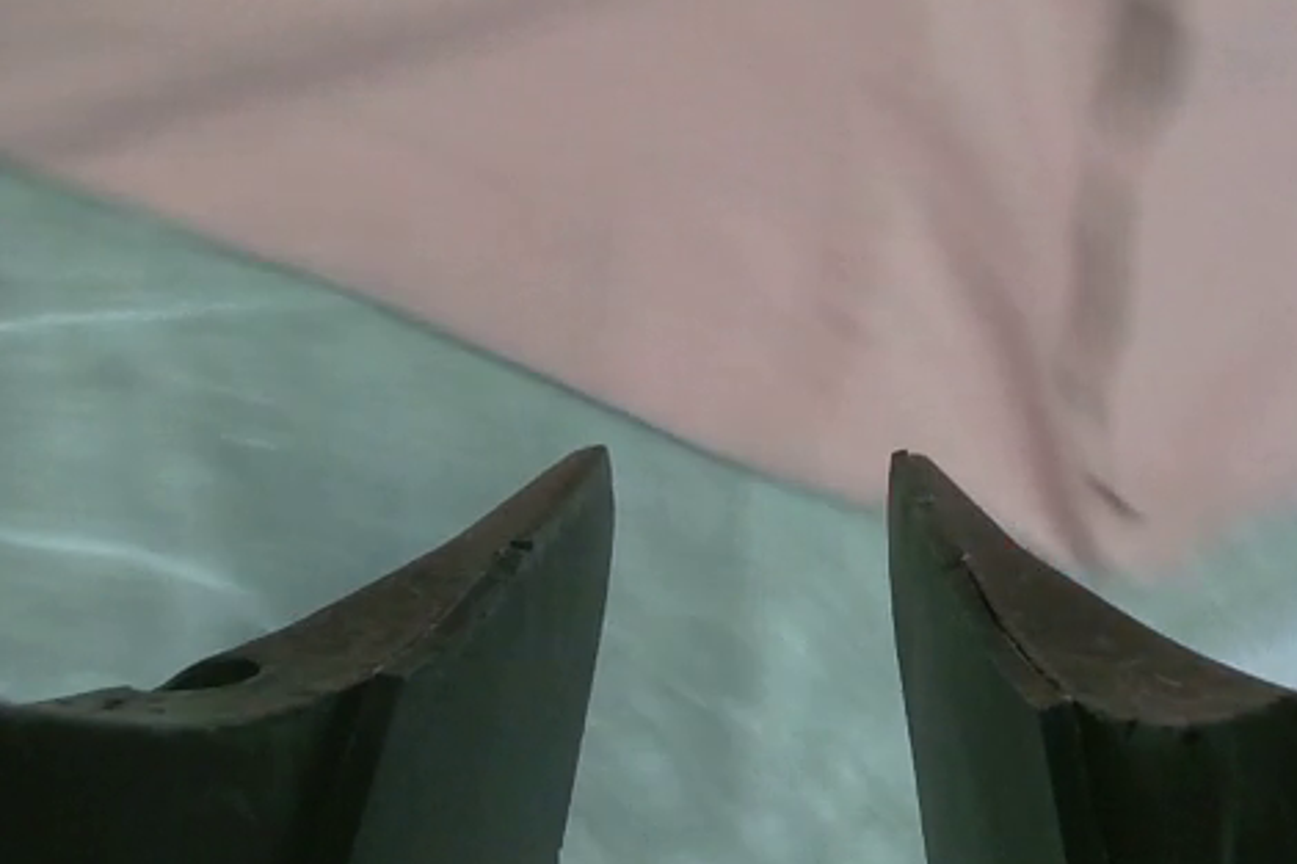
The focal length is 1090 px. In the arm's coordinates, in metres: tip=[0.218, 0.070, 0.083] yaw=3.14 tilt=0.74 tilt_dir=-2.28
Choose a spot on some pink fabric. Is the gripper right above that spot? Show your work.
Pink fabric: pixel (647, 34)
Where the gripper would land: (552, 321)
Gap right in the image ≈ 0.022 m
Gap up in the image ≈ 0.054 m
Image right, in the arm's axes = (cos(yaw), sin(yaw)) = (cos(3.14), sin(3.14)) = (-1.000, 0.002)
Image up, in the arm's axes = (-sin(yaw), cos(yaw)) = (-0.002, -1.000)
Move = gap right * image right + gap up * image up = 0.022 * (-1.000, 0.002) + 0.054 * (-0.002, -1.000) = (-0.022, -0.054) m
New position = tip + move = (0.218, 0.070) + (-0.022, -0.054) = (0.196, 0.016) m
Distance to move = sqrt((-0.022)^2 + (-0.054)^2) = 0.058 m
Lined up (within 0.02 m)? 0.058 >= 0.02, so no
